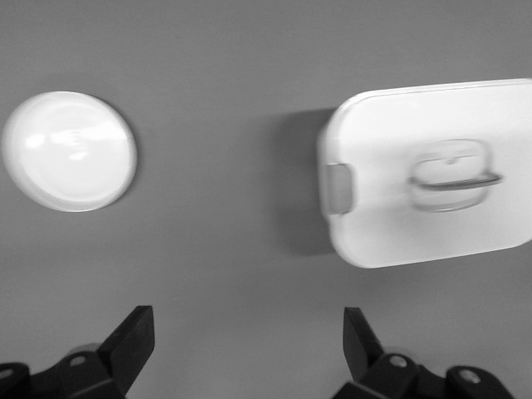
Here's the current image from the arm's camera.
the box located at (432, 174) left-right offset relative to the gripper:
right by 22.9 cm
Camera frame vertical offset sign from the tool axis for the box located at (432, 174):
up
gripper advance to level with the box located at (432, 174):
27.2 cm
